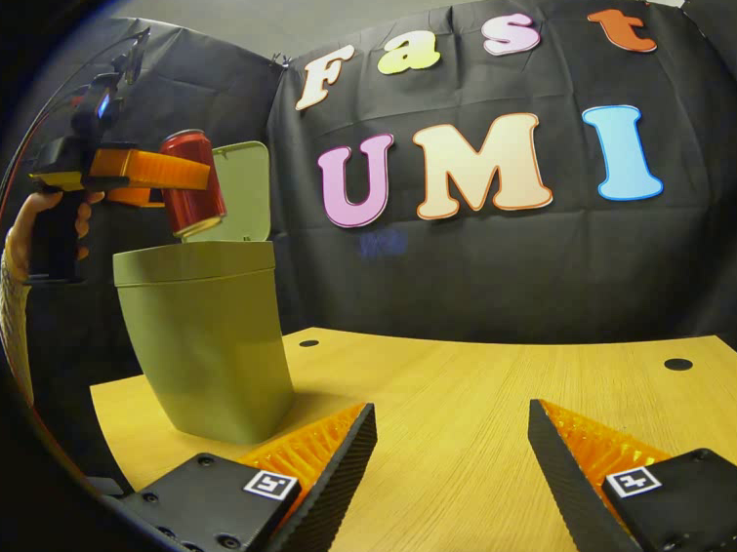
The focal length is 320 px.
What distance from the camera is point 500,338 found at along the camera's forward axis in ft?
2.490

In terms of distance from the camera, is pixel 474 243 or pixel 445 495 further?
pixel 474 243

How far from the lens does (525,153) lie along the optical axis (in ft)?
2.280

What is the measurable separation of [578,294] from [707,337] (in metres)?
0.353

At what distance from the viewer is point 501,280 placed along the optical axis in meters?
0.748

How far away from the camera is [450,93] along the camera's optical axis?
81.3cm

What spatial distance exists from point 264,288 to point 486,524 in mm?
394

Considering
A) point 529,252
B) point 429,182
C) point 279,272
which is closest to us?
point 529,252

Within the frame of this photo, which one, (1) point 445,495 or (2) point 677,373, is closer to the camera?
(1) point 445,495

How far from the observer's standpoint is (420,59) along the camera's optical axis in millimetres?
875

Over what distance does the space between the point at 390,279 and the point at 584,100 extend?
2.649 feet

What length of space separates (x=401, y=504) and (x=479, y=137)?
0.906m

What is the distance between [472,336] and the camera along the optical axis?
0.803m

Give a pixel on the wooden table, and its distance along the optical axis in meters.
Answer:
[465,397], 0.437 meters

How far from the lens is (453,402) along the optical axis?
0.427 m

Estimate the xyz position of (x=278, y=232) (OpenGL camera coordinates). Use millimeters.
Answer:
(-358, 193, -1217)

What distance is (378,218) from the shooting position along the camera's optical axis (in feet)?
3.114

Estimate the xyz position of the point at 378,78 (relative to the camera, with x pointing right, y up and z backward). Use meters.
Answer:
(-0.019, 0.815, -0.968)
